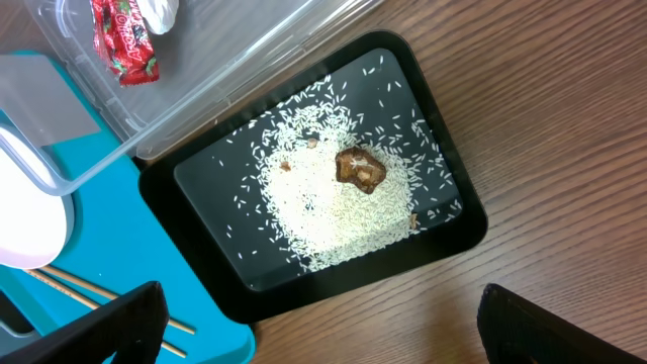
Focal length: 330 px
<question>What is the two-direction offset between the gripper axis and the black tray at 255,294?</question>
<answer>7.5 cm to the left, 19.7 cm down.</answer>
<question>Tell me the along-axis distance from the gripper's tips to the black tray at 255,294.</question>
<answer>20.9 cm.</answer>
